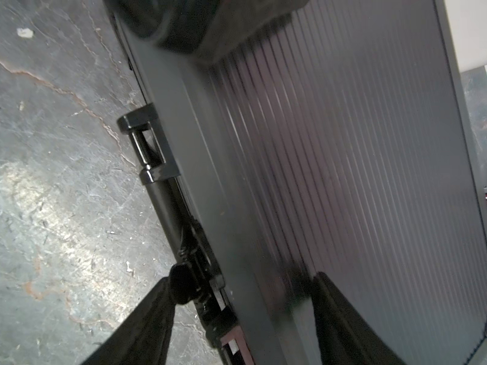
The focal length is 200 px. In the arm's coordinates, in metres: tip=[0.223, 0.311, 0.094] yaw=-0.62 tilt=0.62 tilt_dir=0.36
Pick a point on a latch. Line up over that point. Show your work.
Latch: pixel (200, 274)
Spot straight below the gripper: (242, 293)
Gap right in the image ≈ -0.018 m
Gap up in the image ≈ 0.008 m
Image right, in the arm's axes = (cos(yaw), sin(yaw)) = (cos(-0.62), sin(-0.62)) = (0.814, -0.581)
Image up, in the arm's axes = (-sin(yaw), cos(yaw)) = (0.581, 0.814)
Move = gap right × image right + gap up × image up = -0.018 × (0.814, -0.581) + 0.008 × (0.581, 0.814) = (-0.010, 0.017) m
Goal = tip + move = (0.223, 0.311) + (-0.010, 0.017) = (0.213, 0.328) m
Length of the move = √((-0.010)² + 0.017²) = 0.01972 m
Lined up before the move (within 0.02 m)? 0.01972 < 0.02, so yes
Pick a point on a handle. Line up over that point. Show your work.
Handle: pixel (155, 177)
Spot straight below the gripper: (242, 293)
Gap right in the image ≈ -0.038 m
Gap up in the image ≈ 0.050 m
Image right, in the arm's axes = (cos(yaw), sin(yaw)) = (cos(-0.62), sin(-0.62)) = (0.814, -0.581)
Image up, in the arm's axes = (-sin(yaw), cos(yaw)) = (0.581, 0.814)
Move = gap right × image right + gap up × image up = -0.038 × (0.814, -0.581) + 0.050 × (0.581, 0.814) = (-0.002, 0.063) m
Goal = tip + move = (0.223, 0.311) + (-0.002, 0.063) = (0.221, 0.374) m
Length of the move = √((-0.002)² + 0.063²) = 0.063 m
Lined up before the move (within 0.02 m)? 0.063 ≥ 0.02, so no
